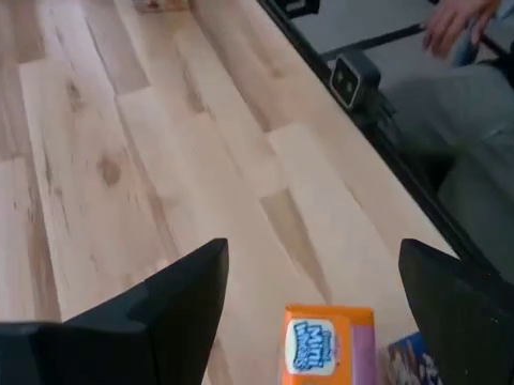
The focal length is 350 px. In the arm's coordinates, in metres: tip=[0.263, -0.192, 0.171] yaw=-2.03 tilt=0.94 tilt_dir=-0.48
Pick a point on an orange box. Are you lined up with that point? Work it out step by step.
Orange box: at (330, 344)
Where the gripper would land if lowered straight down: (306, 309)
Gap right in the picture ≈ 0.010 m
Gap up in the picture ≈ -0.015 m
Picture right, in the arm's axes = (cos(yaw), sin(yaw)) = (cos(-2.03), sin(-2.03)) = (-0.443, -0.896)
Picture up, in the arm's axes = (-sin(yaw), cos(yaw)) = (0.896, -0.443)
Move = gap right * picture right + gap up * picture up = 0.010 * (-0.443, -0.896) + (-0.015) * (0.896, -0.443) = (-0.018, -0.002) m
Goal = tip + move = (0.263, -0.192) + (-0.018, -0.002) = (0.245, -0.194) m
Distance to move = sqrt((-0.018)^2 + (-0.002)^2) = 0.018 m
Lined up (within 0.02 m)? 0.018 < 0.02, so yes
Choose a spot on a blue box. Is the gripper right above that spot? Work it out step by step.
Blue box: at (413, 362)
Where the gripper would land if lowered straight down: (306, 309)
Gap right in the picture ≈ 0.067 m
Gap up in the picture ≈ -0.014 m
Picture right, in the arm's axes = (cos(yaw), sin(yaw)) = (cos(-2.03), sin(-2.03)) = (-0.443, -0.896)
Picture up, in the arm's axes = (-sin(yaw), cos(yaw)) = (0.896, -0.443)
Move = gap right * picture right + gap up * picture up = 0.067 * (-0.443, -0.896) + (-0.014) * (0.896, -0.443) = (-0.042, -0.054) m
Goal = tip + move = (0.263, -0.192) + (-0.042, -0.054) = (0.221, -0.246) m
Distance to move = sqrt((-0.042)^2 + (-0.054)^2) = 0.068 m
Lined up (within 0.02 m)? 0.068 >= 0.02, so no
